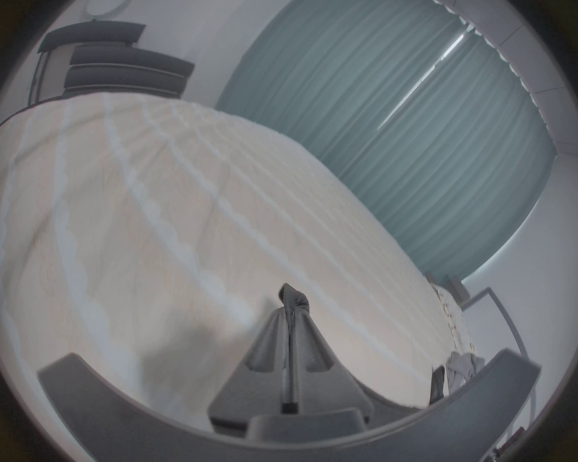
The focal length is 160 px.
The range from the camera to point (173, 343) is 6.5cm.
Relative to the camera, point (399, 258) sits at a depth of 63.8cm.
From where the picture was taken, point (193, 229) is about 12.5cm away.
